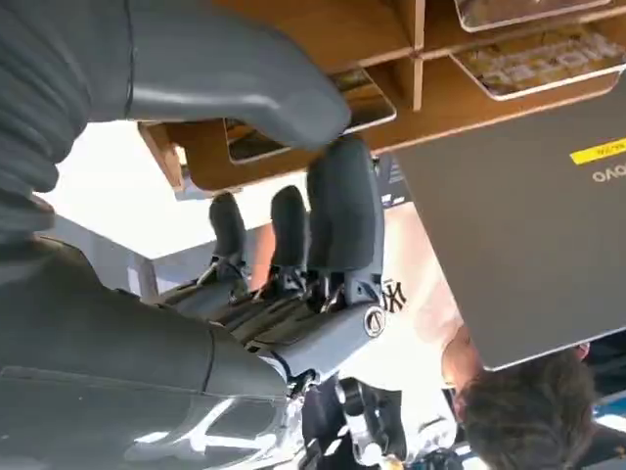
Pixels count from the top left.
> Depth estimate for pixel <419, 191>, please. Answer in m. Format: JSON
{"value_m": 0.371}
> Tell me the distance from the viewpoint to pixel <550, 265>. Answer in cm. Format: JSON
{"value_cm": 31.8}
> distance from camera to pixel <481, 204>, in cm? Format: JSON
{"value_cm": 35.4}
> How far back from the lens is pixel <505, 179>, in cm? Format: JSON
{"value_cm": 36.2}
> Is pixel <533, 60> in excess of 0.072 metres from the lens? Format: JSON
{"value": true}
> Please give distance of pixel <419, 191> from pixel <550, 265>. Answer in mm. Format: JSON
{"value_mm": 123}
